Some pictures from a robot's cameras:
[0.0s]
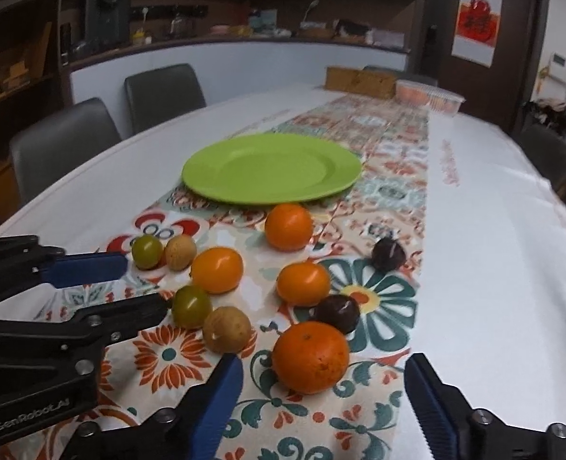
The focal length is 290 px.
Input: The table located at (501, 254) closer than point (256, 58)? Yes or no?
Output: yes
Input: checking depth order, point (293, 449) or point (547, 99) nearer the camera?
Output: point (293, 449)
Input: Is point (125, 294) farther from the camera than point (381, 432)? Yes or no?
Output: yes
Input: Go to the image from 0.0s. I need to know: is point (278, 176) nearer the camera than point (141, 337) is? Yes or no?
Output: no
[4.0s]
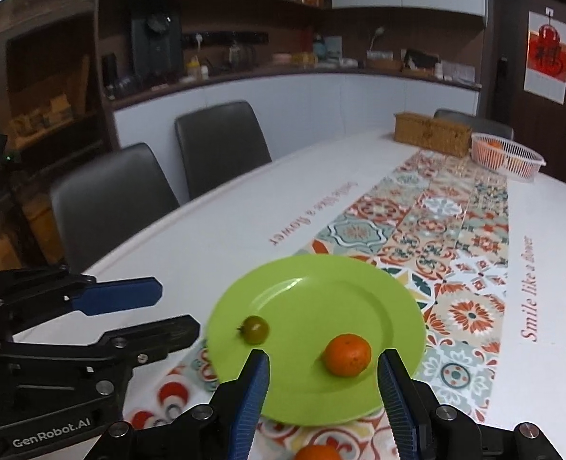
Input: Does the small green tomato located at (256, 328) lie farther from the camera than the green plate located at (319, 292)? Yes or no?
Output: no
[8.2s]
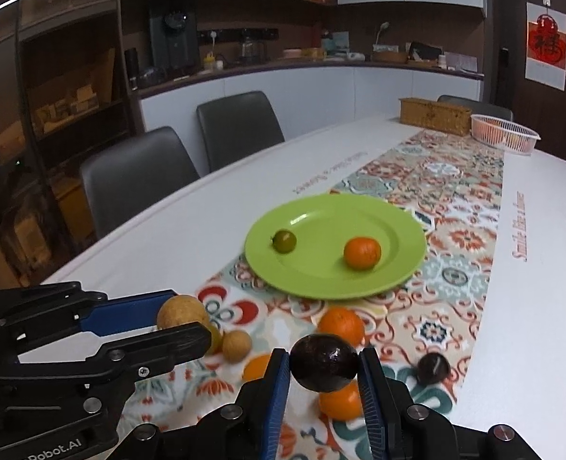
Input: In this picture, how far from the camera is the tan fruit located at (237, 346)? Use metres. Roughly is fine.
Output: 0.23 m
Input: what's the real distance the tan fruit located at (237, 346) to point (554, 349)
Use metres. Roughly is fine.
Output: 0.31 m
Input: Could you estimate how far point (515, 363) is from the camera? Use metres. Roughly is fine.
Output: 0.18 m
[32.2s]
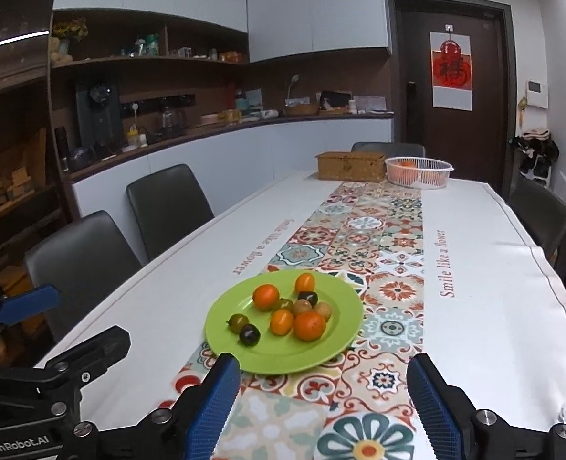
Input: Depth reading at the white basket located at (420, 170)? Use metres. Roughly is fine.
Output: 0.92 m
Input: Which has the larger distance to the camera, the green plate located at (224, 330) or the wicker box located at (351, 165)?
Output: the wicker box
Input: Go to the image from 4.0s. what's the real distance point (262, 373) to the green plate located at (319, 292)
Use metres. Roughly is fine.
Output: 0.24 m
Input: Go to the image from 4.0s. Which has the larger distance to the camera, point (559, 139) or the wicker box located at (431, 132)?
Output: point (559, 139)
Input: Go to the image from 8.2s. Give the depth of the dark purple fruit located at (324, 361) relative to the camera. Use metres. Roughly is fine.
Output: 0.10 m
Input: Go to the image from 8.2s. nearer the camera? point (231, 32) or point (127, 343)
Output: point (127, 343)
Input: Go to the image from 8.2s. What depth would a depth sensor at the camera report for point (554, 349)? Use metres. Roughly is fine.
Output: 0.18 m
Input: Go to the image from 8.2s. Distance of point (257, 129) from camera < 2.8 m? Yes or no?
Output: yes
